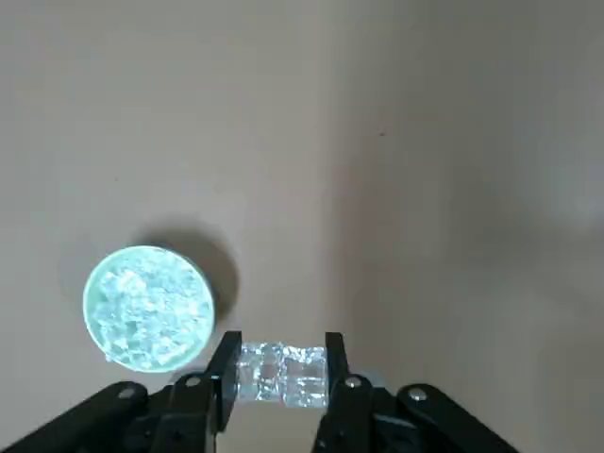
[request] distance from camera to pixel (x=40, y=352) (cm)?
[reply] It's 43.8 centimetres away.
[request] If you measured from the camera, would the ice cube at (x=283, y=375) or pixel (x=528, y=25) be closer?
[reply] The ice cube at (x=283, y=375), it seems.
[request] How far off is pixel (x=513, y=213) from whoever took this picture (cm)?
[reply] 41.3 centimetres.
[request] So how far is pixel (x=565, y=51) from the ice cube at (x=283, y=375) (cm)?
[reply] Around 45.8 centimetres, point to point.
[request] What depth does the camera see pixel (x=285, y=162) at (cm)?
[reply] Approximately 40.9 centimetres.
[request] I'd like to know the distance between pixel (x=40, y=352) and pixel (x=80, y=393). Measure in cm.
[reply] approx 6.9 centimetres
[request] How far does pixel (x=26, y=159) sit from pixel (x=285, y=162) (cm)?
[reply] Around 29.3 centimetres.
